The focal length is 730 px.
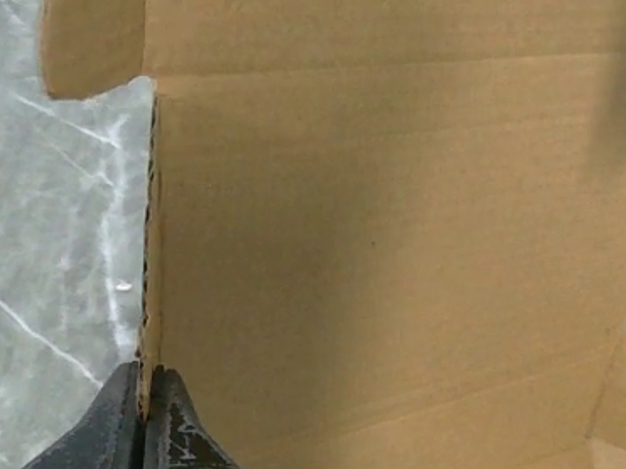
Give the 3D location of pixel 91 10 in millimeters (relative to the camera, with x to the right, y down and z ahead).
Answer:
(-33, -34, 109)

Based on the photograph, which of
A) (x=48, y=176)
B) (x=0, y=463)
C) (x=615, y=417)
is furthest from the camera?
(x=48, y=176)

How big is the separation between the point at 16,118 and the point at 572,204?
37.6cm

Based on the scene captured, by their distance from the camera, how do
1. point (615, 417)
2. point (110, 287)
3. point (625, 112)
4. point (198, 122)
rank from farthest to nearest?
point (110, 287) → point (615, 417) → point (625, 112) → point (198, 122)

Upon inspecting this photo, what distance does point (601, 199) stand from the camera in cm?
21.9

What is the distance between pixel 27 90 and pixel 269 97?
1.282ft

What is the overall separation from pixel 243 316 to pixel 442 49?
70 mm

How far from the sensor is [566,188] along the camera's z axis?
207 millimetres

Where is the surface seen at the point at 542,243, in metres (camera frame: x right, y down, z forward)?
(0.061, 0.003, 0.213)

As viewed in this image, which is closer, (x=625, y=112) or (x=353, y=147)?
(x=353, y=147)

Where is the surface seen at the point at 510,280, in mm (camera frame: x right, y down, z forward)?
(53, 13, 213)

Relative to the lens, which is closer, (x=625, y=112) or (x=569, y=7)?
(x=569, y=7)

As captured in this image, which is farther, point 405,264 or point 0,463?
point 0,463

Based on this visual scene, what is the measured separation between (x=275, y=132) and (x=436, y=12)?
0.041 meters

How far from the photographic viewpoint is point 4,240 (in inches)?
16.61

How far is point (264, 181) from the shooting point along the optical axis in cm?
14.9

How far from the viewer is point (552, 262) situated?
8.66 inches

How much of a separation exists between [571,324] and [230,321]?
0.128 metres

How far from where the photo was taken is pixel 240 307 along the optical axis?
0.523 ft

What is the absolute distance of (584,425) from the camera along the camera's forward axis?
28.0 centimetres

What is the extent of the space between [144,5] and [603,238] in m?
0.160

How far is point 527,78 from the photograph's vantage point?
180 millimetres

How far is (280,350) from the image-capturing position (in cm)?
17.3
